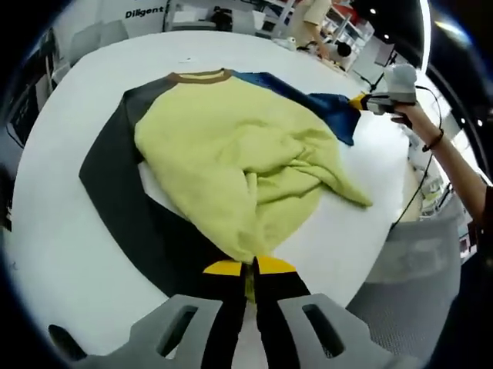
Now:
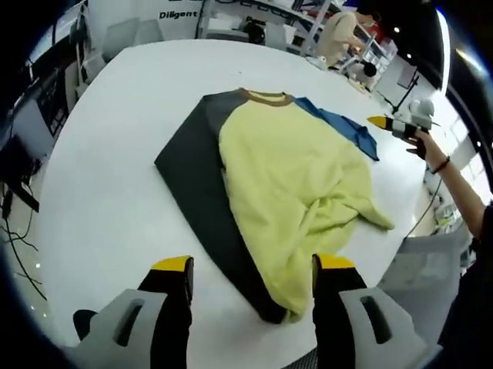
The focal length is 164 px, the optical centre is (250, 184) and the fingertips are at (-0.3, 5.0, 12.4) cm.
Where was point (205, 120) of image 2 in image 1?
[124, 116]
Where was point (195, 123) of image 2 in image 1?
[114, 122]
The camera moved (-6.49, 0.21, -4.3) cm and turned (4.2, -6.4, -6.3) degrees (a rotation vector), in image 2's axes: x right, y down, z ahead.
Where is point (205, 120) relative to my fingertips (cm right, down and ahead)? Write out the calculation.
In image 1: (124, 116)
Lens distortion: too large to triangulate
Estimated depth ≈ 23.8 cm
Right of the camera ≈ -7.1 cm
Down from the camera ≈ -10.1 cm
Offset = (right, down, depth) - fingertips = (-7.1, -10.1, 23.8) - (-0.3, 5.0, 12.4) = (-6.8, -15.1, 11.4) cm
Between the fingers? no
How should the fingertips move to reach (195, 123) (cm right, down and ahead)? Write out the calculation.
In image 1: (114, 122)
Lens distortion: too large to triangulate
Estimated depth ≈ 22.9 cm
Right of the camera ≈ -8.4 cm
Down from the camera ≈ -9.4 cm
Offset = (right, down, depth) - fingertips = (-8.4, -9.4, 22.9) - (-0.3, 5.0, 12.4) = (-8.1, -14.4, 10.5) cm
Between the fingers? no
